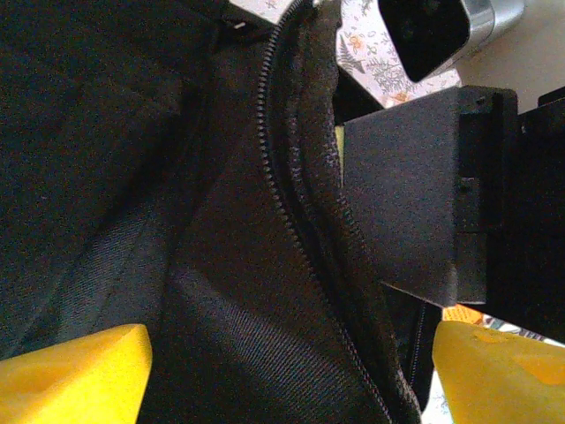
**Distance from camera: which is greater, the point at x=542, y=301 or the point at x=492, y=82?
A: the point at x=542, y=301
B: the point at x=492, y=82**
B

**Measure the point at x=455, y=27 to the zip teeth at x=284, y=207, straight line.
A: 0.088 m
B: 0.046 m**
A

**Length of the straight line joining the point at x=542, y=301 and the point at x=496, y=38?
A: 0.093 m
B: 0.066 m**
A

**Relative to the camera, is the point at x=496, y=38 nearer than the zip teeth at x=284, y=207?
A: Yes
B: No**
B

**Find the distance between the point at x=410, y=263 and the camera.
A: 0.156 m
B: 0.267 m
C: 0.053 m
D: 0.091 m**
D

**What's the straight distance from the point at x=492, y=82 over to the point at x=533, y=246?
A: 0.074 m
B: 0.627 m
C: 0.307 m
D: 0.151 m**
A

